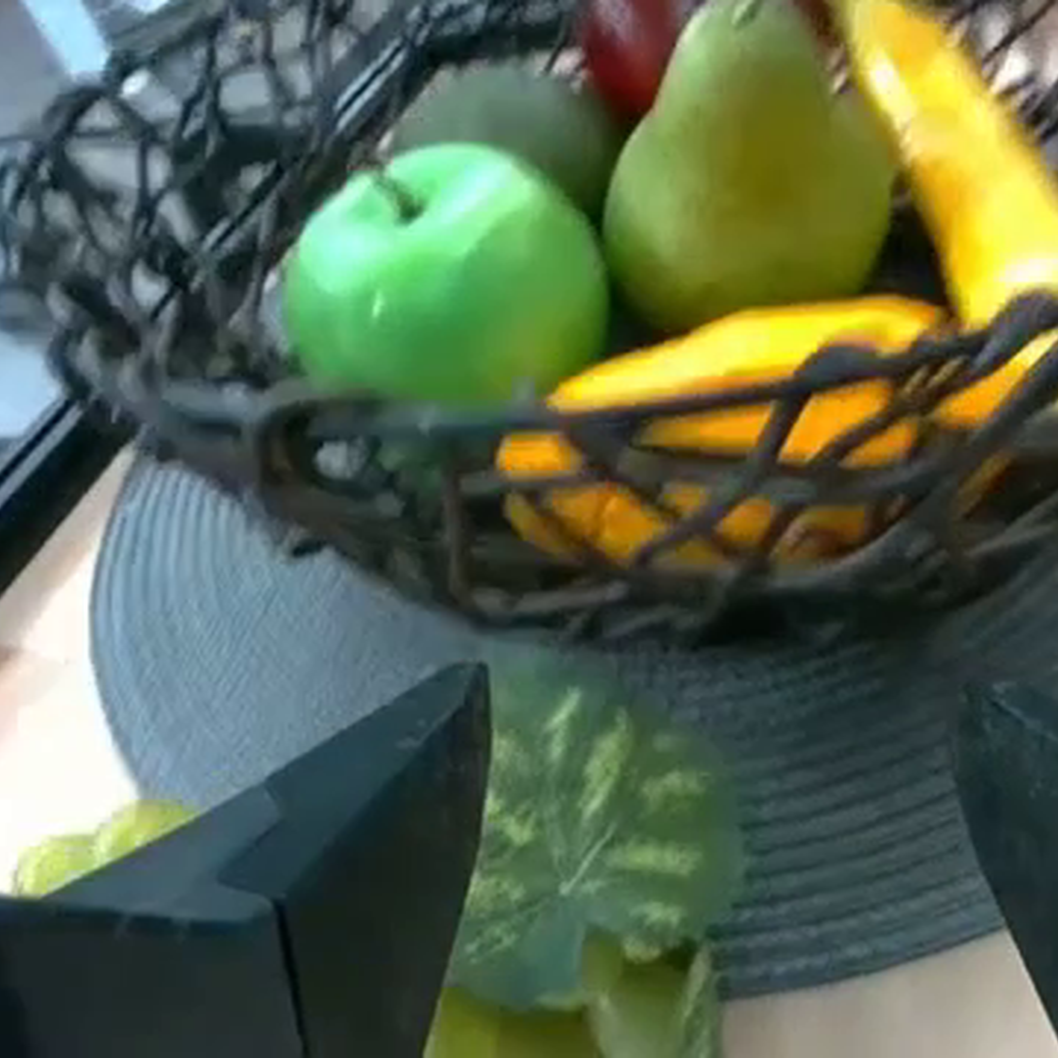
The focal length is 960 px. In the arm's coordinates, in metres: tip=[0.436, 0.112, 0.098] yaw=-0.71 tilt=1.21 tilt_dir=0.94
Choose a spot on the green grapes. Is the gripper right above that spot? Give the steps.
Green grapes: at (574, 886)
Going straight down, the gripper lands at: (795, 992)
Error right in the image ≈ -0.026 m
Error up in the image ≈ -0.002 m
Image right, in the arm's axes = (cos(yaw), sin(yaw)) = (cos(-0.71), sin(-0.71)) = (0.758, -0.652)
Image up, in the arm's axes = (-sin(yaw), cos(yaw)) = (0.652, 0.758)
Move = error right · image right + error up · image up = -0.026 · (0.758, -0.652) + (-0.002) · (0.652, 0.758) = (-0.021, 0.015) m
Target = tip + move = (0.436, 0.112) + (-0.021, 0.015) = (0.415, 0.127) m
Length of the move = √((-0.021)² + 0.015²) = 0.026 m
Lined up (within 0.02 m)? 0.026 ≥ 0.02, so no
